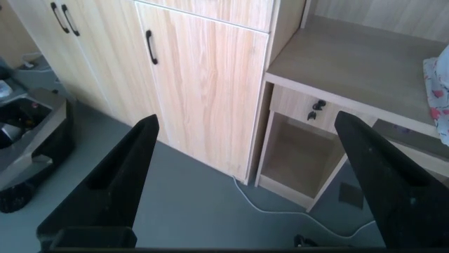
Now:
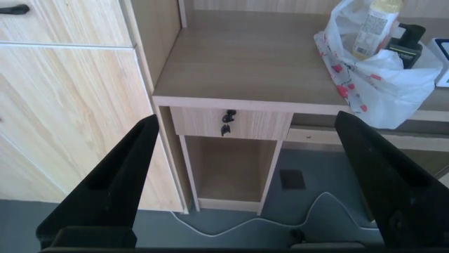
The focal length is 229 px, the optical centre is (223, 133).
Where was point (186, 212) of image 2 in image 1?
[246, 183]
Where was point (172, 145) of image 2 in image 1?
[261, 117]
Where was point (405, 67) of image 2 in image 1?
out of view
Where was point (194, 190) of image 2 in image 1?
[260, 166]
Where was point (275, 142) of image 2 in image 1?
hidden
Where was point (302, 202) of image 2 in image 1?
[354, 218]
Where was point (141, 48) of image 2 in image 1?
[273, 35]
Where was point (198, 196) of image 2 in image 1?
[261, 172]
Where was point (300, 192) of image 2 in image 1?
[355, 209]
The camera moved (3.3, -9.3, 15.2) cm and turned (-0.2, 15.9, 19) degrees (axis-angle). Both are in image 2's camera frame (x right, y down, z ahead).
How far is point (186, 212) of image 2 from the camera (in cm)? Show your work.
Match in image 1: (246, 183)
Lens distortion: small
Corrected for the turn = (246, 183) rotated by (0.2, -15.9, -19) degrees = (198, 183)
Shift in y = 183 - 212 = -29 px
Pixels from centre = 183 - 133 = 50 px
Depth = (focal length · move down - pixels from centre · move ahead) / shift = (229 · (-9.3) - 50 · 15.2) / (-29) = (-2129.7 - 760) / (-29) = -2889.7 / (-29) = 99.6 cm
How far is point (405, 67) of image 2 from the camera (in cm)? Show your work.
Match in image 1: out of view, so can't triangulate
Depth ≈ 46.9 cm
